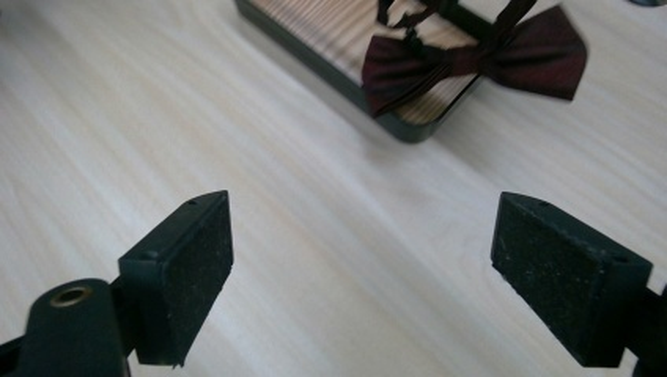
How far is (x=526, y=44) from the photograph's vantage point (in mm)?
184

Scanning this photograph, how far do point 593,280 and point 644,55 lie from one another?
0.282 m

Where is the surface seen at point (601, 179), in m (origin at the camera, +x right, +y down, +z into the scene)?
(0.178, -0.005, 0.225)

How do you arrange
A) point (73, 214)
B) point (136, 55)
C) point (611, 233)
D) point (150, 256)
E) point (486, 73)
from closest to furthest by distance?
1. point (150, 256)
2. point (486, 73)
3. point (611, 233)
4. point (73, 214)
5. point (136, 55)

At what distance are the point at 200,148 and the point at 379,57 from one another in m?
0.141

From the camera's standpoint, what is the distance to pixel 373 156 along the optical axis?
0.784ft

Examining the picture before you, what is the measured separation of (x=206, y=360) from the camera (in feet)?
0.676

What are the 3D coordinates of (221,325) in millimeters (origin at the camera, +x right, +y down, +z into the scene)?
(-69, 86, 212)

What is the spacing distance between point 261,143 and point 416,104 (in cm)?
11.2

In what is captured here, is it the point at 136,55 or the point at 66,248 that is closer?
the point at 66,248

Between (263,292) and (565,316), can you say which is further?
(263,292)

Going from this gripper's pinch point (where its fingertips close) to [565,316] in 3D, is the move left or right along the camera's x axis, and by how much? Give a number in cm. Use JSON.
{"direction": "right", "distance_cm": 4.1}

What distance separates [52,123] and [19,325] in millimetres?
146

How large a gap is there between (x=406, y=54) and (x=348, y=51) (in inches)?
2.39

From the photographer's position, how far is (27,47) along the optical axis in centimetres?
28.5

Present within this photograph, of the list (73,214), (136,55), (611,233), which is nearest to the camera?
(611,233)

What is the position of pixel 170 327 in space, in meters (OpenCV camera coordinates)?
(-0.032, 0.027, 0.067)

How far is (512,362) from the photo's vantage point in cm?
19.7

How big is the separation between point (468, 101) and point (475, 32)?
0.050 metres

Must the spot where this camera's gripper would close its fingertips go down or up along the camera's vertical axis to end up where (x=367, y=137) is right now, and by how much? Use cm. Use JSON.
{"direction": "up", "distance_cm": 4.3}

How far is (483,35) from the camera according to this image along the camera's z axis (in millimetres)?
243

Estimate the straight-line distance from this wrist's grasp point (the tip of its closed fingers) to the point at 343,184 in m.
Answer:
0.122

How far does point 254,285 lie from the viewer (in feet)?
0.715

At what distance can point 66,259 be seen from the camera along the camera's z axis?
0.230 metres

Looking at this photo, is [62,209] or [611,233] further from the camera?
[62,209]

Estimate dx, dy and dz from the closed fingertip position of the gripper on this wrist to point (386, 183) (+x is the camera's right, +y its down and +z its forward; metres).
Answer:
(0.027, -0.010, 0.120)

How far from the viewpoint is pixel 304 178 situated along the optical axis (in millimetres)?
237
